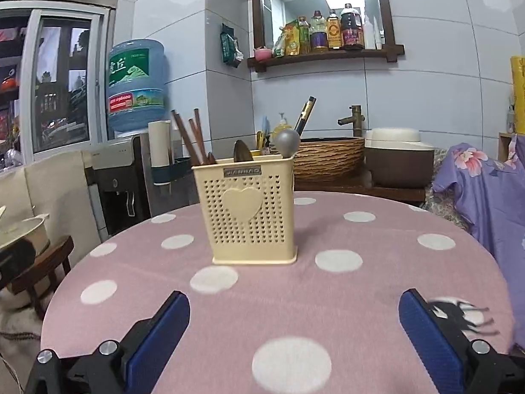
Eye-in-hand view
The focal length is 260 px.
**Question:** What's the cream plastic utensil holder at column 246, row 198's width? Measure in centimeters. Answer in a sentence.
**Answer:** The width of the cream plastic utensil holder at column 246, row 198 is 13.4 centimeters.

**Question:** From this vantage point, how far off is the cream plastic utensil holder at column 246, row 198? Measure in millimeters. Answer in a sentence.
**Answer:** The camera is separated from the cream plastic utensil holder at column 246, row 198 by 357 millimeters.

